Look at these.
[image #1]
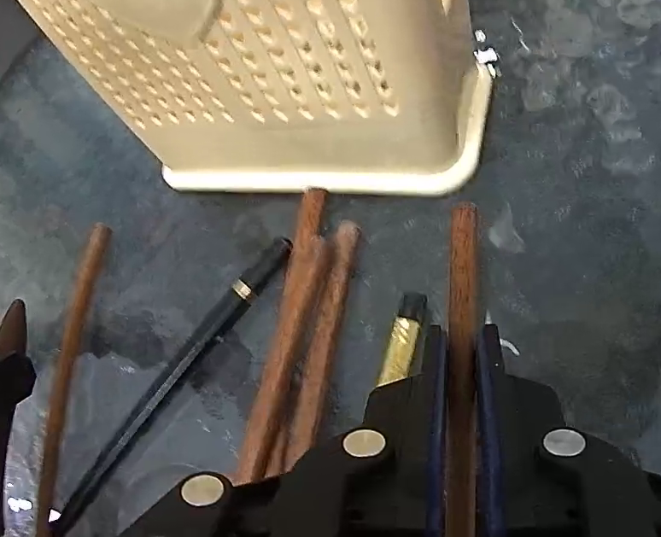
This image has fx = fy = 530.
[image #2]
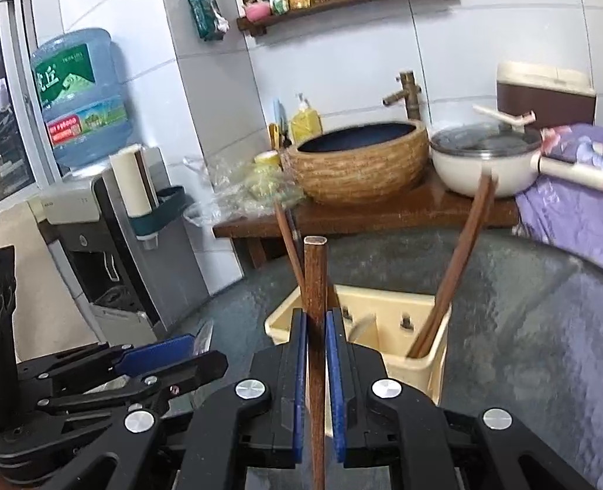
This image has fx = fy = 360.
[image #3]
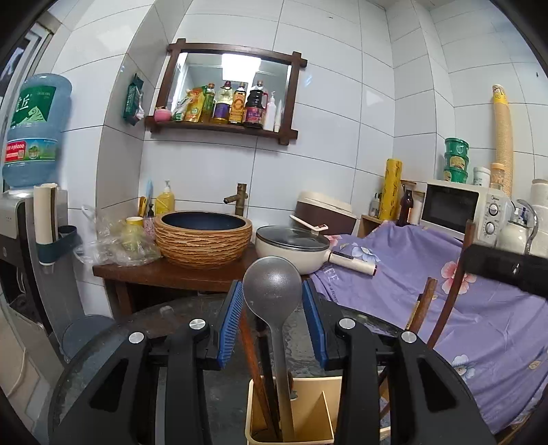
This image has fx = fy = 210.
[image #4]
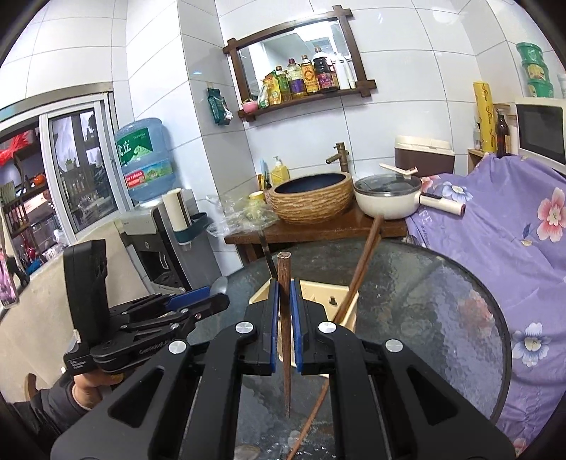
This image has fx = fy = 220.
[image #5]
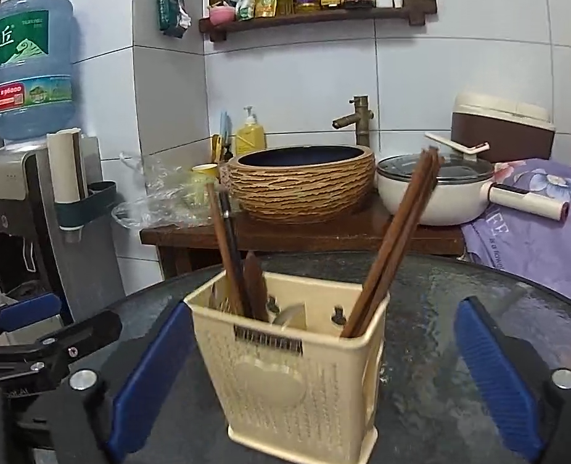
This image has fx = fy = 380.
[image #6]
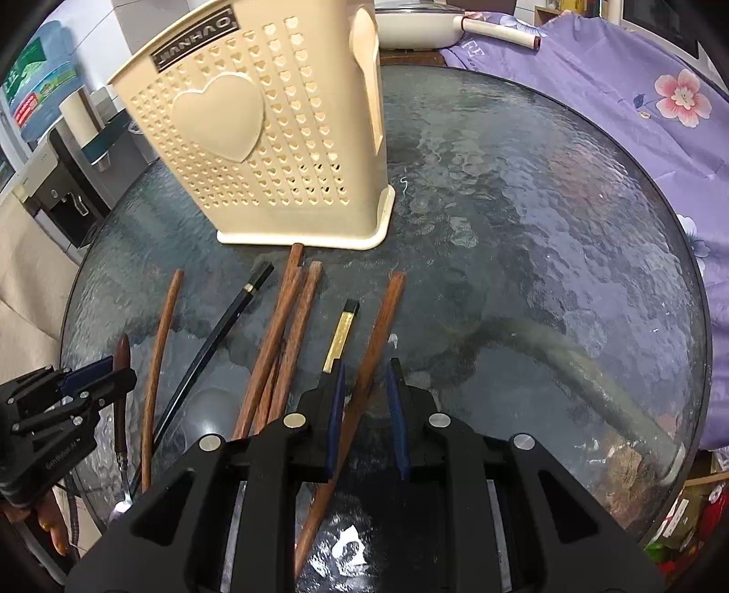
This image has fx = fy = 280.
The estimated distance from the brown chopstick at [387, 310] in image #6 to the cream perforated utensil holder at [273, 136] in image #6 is 0.105 m.
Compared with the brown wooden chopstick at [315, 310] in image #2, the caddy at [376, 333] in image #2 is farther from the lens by 0.191 m.
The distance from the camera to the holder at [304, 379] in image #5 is 0.246 m.
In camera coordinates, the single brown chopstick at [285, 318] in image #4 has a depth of 0.125 m.
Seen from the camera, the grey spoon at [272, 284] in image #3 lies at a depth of 0.119 m.
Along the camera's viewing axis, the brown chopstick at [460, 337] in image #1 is 0.125 m out.
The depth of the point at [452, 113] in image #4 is 0.766 m.
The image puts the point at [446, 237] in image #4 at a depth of 0.581 m.
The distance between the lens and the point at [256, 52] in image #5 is 1.169 m.
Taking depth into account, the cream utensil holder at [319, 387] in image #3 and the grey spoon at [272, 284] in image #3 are 0.131 m apart.
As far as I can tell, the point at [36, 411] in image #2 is 0.131 m from the camera.
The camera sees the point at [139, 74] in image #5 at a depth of 0.899 m.
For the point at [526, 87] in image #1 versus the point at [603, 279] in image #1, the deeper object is the point at [526, 87] in image #1.
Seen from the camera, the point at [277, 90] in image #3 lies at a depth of 0.953 m.
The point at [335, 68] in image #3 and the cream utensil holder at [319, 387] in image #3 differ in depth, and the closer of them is the cream utensil holder at [319, 387] in image #3.
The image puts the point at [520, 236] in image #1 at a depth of 0.149 m.
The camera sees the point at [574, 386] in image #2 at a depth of 0.295 m.
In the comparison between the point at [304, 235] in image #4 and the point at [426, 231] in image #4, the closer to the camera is the point at [426, 231] in image #4.
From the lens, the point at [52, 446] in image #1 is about 0.182 m away.
